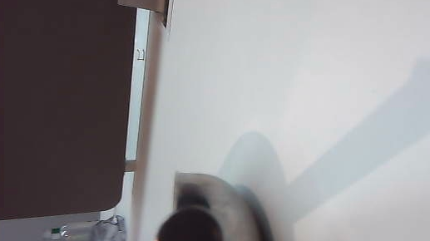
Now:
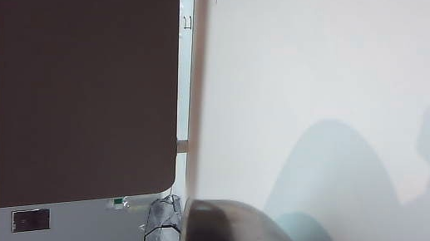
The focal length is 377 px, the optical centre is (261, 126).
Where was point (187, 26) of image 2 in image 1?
[140, 57]
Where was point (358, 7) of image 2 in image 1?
[258, 49]
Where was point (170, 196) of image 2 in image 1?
[114, 217]
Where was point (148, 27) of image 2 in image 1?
[105, 56]
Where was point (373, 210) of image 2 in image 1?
[264, 166]
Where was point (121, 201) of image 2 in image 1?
[58, 231]
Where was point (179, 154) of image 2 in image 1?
[126, 173]
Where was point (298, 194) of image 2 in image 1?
[225, 173]
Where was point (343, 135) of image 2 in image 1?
[250, 125]
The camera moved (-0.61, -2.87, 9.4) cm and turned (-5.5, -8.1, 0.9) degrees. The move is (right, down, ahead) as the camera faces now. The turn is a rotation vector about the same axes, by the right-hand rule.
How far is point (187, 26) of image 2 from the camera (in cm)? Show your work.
Match in image 1: (140, 57)
Lens distortion: small
Without the rotation = (140, 57) rotated by (5.5, 8.1, -0.9) degrees = (193, 23)
Parallax in x = 193 − 187 = 6 px, too small to triangulate
Depth ≈ 58.1 cm
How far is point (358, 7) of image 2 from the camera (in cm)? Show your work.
Match in image 1: (258, 49)
Lens distortion: small
Without the rotation = (258, 49) rotated by (5.5, 8.1, -0.9) degrees = (311, 9)
Parallax in x = 311 − 358 = -47 px
Pixels from centre = 311 − 261 = 50 px
Depth = (focal length × move right − pixels from centre × move ahead) ÷ parallax = (377 × (-0.61) − 50 × 9.4) ÷ (-47) = (-229.97 − 470) ÷ (-47) = -699.97 ÷ (-47) = 14.9 cm
